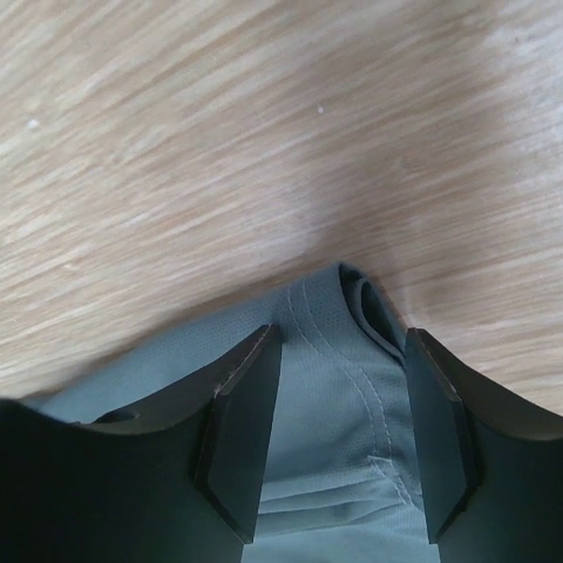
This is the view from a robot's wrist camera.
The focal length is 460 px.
How far apart are the fingertips and the stitched hem? Answer in centimetres. Write "unknown" for anything that's not in the picture.
Answer: 3.1 centimetres
